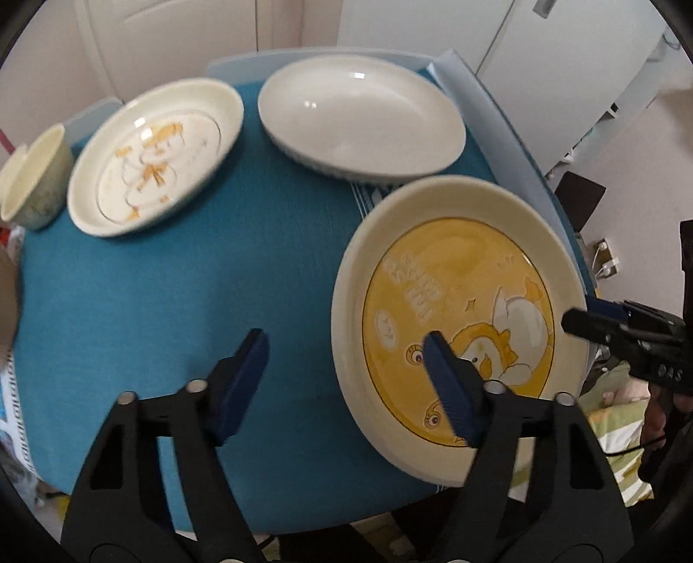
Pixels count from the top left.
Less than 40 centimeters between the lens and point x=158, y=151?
Yes.

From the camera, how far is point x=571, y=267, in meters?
I'd estimate 0.136 meters.

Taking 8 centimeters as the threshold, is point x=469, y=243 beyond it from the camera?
Yes.

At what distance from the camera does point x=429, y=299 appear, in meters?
Depth: 0.148 meters.

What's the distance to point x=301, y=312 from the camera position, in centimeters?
Estimated at 14.9 centimeters.

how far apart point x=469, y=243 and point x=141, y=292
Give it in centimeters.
They're about 21.5 centimeters apart.

